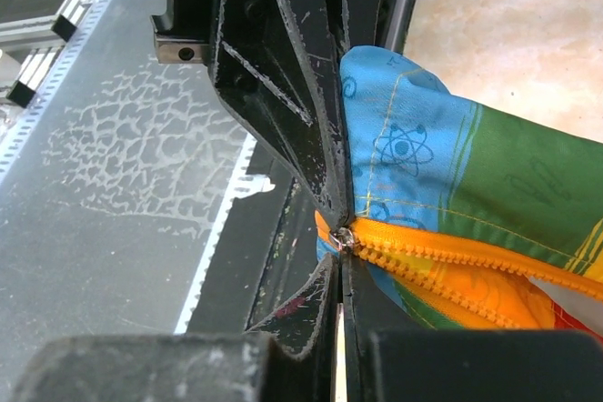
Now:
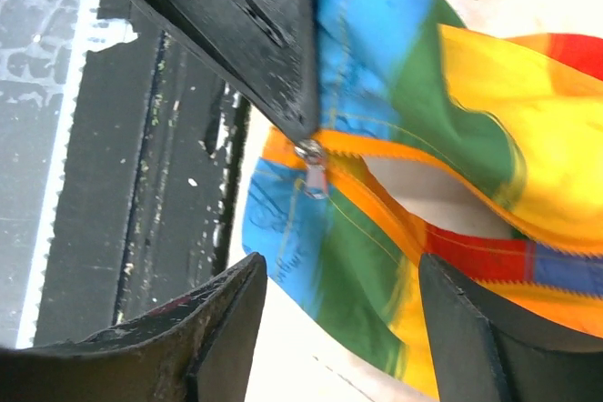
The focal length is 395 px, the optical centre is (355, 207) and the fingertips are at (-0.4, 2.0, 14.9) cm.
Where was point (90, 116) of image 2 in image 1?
[227, 248]
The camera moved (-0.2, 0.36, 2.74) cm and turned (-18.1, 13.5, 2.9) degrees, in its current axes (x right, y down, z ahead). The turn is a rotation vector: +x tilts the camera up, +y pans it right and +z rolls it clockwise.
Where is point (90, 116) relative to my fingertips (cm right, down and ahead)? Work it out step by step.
Match in image 1: (227, 248)
Lens distortion: small, but the parallax is too slight for a reliable depth
Estimated depth ≈ 26.6 cm
Right of the camera ≈ -18.1 cm
Down from the camera ≈ -6.2 cm
From the fingertips = (right, down, depth) - fingertips = (-18.1, -6.2, 26.6) - (-0.4, 2.0, 14.9) = (-17.7, -8.2, 11.7) cm
Between the fingers? no
